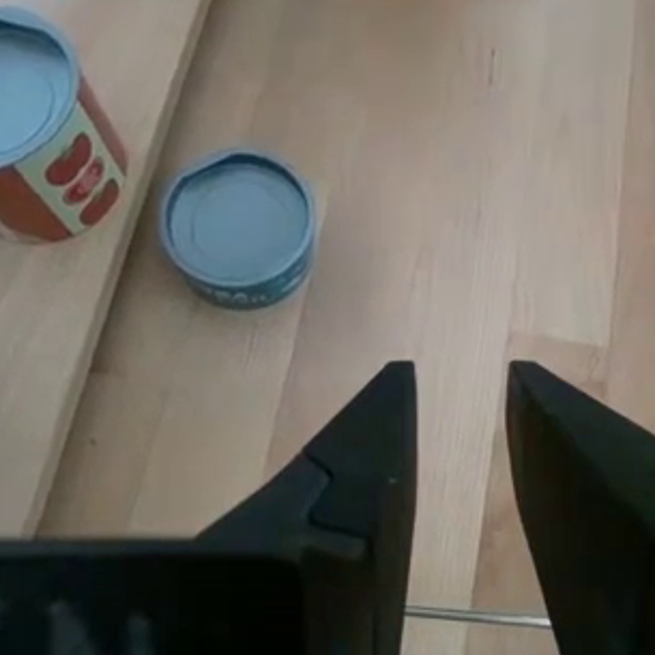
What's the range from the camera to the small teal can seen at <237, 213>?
29.9cm.
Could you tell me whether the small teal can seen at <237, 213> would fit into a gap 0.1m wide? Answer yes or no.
Yes.
